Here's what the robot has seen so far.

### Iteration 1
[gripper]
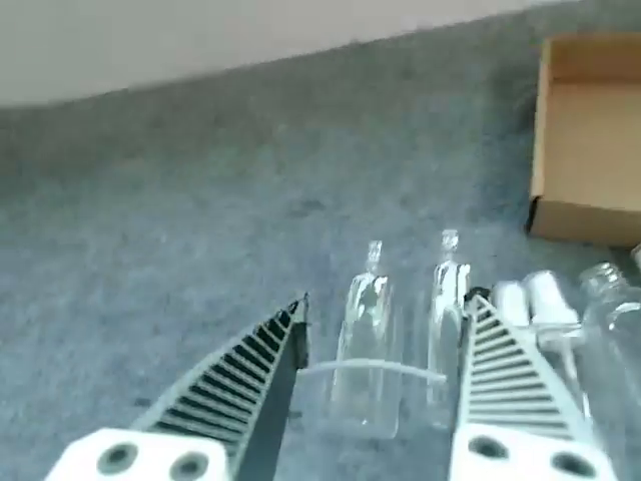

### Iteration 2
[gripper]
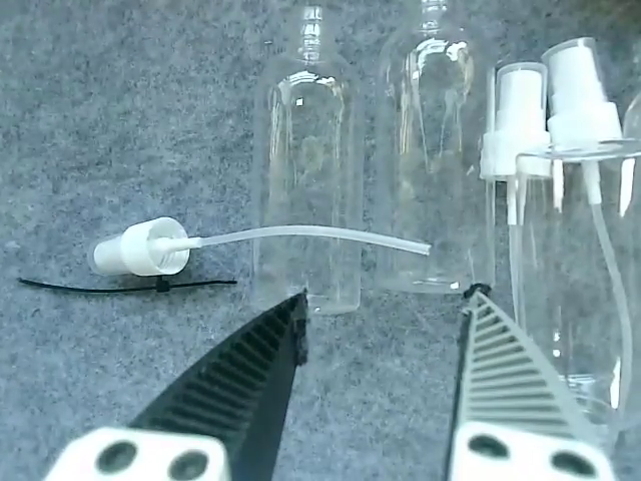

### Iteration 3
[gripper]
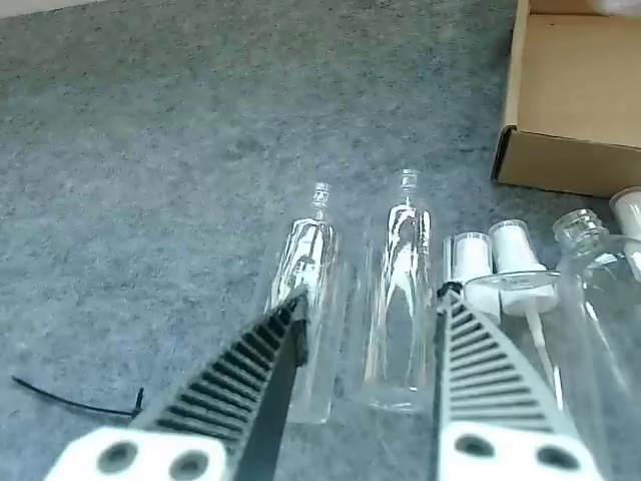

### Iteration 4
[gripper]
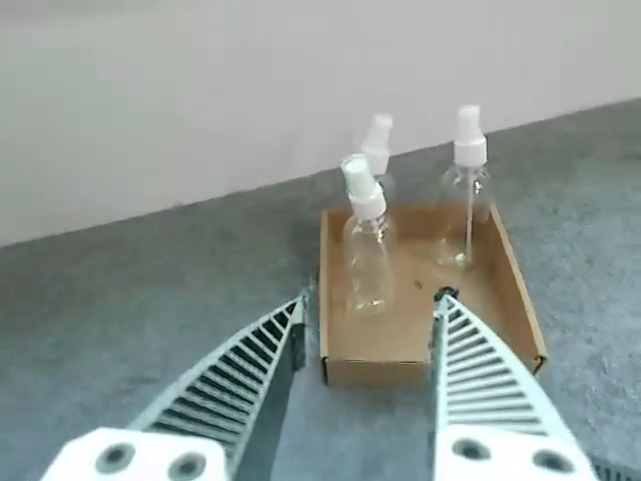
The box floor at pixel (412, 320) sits three hundred seventy millimetres from the camera.
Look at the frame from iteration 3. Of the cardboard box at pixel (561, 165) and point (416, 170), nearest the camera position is the cardboard box at pixel (561, 165).
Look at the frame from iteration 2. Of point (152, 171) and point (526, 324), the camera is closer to point (526, 324).
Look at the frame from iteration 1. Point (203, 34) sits four hundred forty-one millimetres from the camera.
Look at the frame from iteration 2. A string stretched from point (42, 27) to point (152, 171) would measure ninety-one millimetres.
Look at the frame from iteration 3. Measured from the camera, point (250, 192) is two hundred sixty-nine millimetres away.
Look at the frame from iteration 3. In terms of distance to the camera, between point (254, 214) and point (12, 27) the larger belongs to point (12, 27).
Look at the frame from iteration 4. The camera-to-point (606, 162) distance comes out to four hundred eighty millimetres.
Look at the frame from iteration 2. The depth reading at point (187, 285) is two hundred three millimetres.
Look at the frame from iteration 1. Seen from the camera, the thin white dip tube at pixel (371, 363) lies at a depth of two hundred sixty-three millimetres.
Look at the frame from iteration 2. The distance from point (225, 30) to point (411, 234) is one hundred twenty-one millimetres.
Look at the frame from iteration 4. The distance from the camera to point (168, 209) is four hundred eighty-nine millimetres.
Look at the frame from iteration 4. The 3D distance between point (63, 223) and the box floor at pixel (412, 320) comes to three hundred sixty-seven millimetres.
